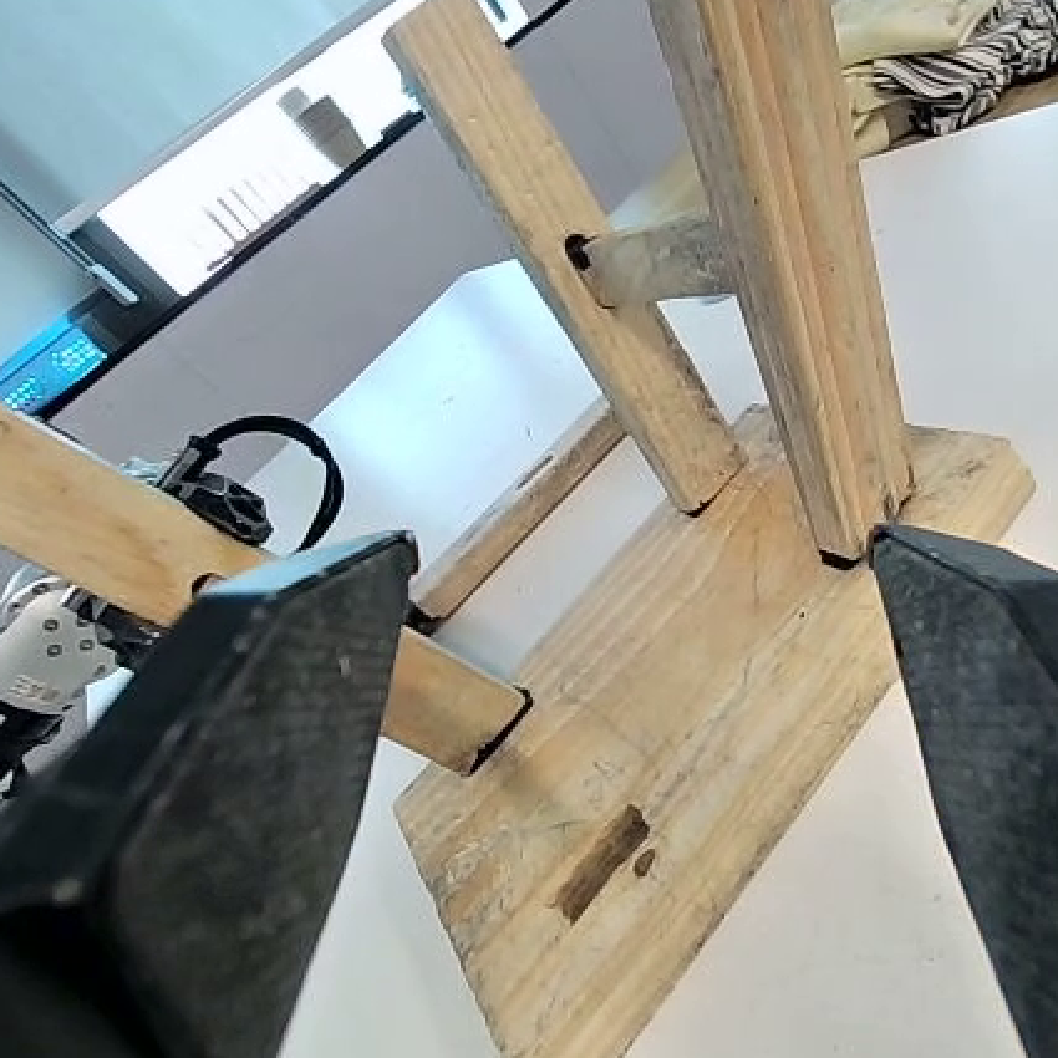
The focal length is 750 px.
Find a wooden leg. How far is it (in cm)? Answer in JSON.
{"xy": [456, 65], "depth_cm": 23.7}
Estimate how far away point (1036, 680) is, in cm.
6.4
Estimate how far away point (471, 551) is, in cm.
42.1
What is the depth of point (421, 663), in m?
0.26
